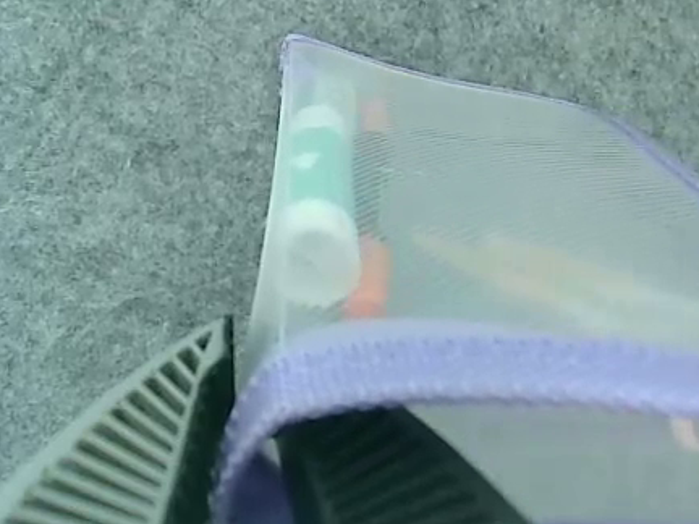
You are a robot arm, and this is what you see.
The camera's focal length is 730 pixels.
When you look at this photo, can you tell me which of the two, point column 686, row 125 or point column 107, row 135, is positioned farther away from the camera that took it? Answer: Point column 686, row 125
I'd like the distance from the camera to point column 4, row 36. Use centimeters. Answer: About 23.8 centimeters
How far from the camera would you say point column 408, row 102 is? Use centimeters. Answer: About 27.3 centimeters
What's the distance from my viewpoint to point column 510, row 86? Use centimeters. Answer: About 31.3 centimeters
